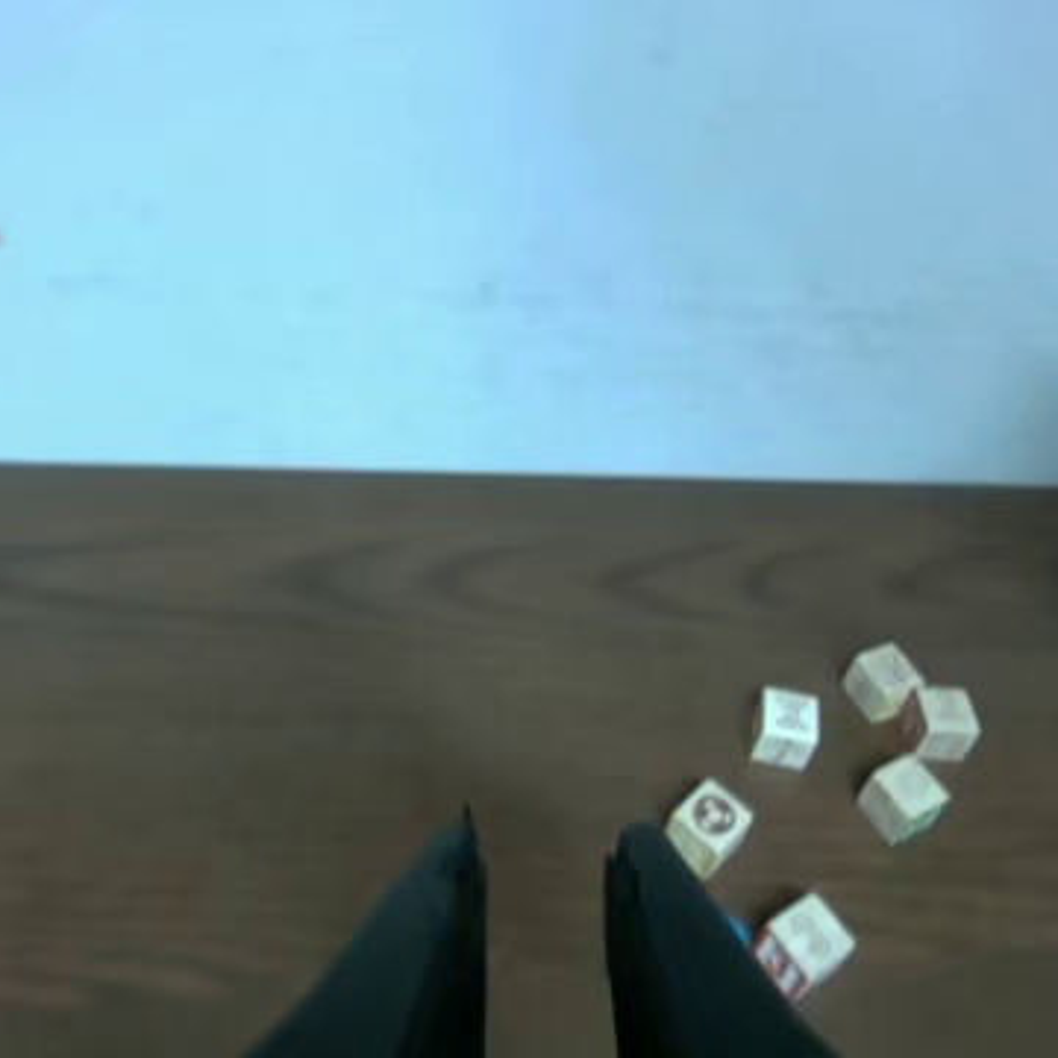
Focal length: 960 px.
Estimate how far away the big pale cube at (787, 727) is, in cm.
51.9
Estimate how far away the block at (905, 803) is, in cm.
46.1
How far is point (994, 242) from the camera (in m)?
0.581
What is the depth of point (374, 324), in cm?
58.7
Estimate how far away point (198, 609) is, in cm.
56.8
